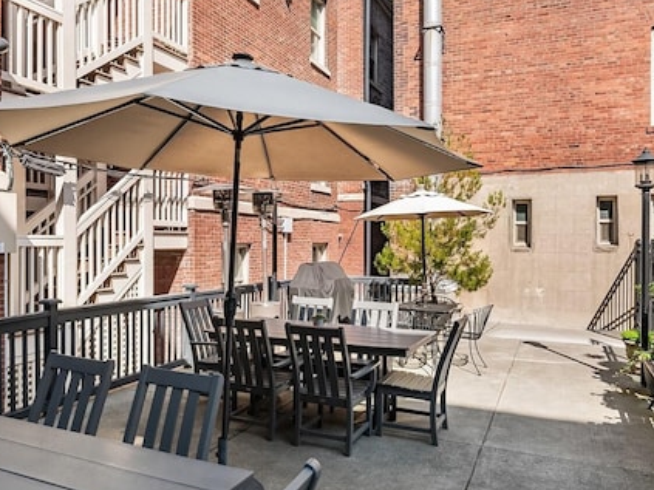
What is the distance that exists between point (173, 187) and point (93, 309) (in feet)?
10.7

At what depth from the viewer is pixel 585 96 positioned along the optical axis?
35.7ft

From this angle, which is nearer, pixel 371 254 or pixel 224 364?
pixel 224 364

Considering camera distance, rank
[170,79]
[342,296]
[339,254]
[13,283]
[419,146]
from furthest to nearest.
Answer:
[339,254] → [342,296] → [13,283] → [419,146] → [170,79]

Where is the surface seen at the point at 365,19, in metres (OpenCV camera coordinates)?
(1.03, -6.12, 15.09)

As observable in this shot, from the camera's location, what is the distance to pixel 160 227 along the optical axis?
8.08 metres

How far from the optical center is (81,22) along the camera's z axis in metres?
6.97

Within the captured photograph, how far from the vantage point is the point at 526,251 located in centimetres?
1144

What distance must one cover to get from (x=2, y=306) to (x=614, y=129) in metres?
10.5

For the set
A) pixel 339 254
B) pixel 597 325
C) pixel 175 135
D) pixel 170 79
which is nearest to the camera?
pixel 170 79

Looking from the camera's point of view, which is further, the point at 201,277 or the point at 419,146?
the point at 201,277

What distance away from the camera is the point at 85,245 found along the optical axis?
684 cm

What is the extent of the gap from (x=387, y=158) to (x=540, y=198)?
318 inches

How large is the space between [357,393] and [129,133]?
8.80 feet

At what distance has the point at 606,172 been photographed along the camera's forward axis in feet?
35.4

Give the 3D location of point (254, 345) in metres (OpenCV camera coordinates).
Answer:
(-0.61, 0.84, 4.63)

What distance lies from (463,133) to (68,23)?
798 cm

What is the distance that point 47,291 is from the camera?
6.31 metres

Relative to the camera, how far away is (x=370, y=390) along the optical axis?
15.2 feet

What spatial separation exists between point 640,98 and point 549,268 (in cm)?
352

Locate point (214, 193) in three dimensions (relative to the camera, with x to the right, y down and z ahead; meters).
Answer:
(-1.63, -0.73, 7.91)

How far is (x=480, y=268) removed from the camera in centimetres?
1046

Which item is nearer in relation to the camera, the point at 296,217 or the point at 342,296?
the point at 342,296
